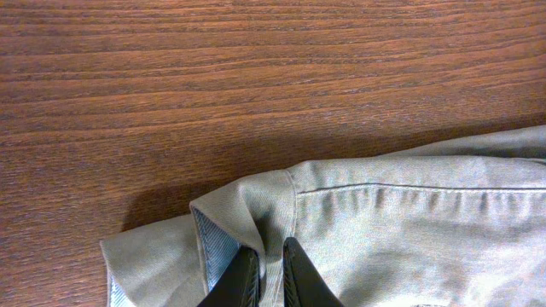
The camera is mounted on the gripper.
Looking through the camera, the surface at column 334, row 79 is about 13.8 centimetres away.
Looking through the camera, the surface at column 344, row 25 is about 14.1 centimetres away.
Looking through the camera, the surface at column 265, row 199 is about 11.6 centimetres away.
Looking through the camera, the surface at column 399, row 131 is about 14.4 centimetres away.
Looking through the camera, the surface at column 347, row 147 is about 13.8 centimetres away.
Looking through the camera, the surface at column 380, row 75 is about 14.4 centimetres away.
